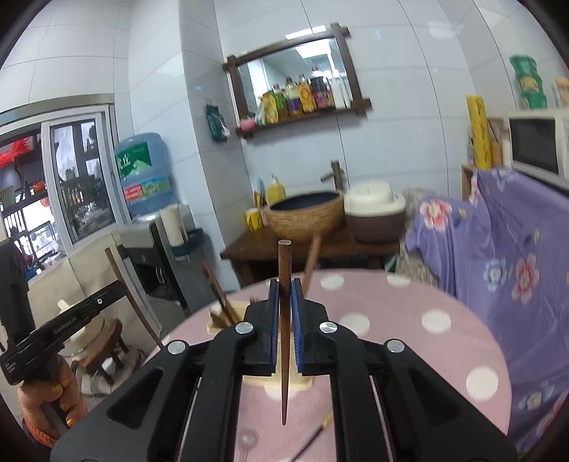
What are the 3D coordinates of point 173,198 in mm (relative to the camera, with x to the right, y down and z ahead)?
(-570, -160, 1009)

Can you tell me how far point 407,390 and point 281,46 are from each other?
4.506 feet

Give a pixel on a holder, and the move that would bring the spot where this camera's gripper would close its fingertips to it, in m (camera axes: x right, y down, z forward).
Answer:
(228, 316), offset (-0.094, 0.108, 0.205)

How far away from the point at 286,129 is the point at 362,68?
0.57 meters

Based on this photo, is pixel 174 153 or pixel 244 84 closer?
pixel 174 153

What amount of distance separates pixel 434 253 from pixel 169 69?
1.46 m

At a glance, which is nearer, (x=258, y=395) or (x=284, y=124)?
(x=258, y=395)

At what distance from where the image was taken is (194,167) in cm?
95.5

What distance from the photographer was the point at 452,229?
0.60m

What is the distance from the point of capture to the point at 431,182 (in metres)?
0.99

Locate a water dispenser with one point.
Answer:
(146,171)

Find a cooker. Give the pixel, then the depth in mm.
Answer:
(375, 213), 683 mm

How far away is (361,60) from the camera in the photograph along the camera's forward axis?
85.3 cm

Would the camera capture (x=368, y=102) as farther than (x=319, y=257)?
Yes

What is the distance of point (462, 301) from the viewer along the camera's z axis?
1.801ft

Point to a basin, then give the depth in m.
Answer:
(304, 213), 0.840 m

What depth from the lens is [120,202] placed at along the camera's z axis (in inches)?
38.26

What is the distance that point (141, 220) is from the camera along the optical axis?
886 mm

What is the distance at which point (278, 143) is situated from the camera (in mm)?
1191

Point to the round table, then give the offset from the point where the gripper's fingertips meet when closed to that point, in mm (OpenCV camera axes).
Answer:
(409, 320), offset (268, 159, 256)

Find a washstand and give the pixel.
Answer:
(306, 249)

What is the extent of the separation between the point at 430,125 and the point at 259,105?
0.94m

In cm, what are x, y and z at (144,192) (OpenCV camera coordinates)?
(-63.7, -17.0, 84.3)
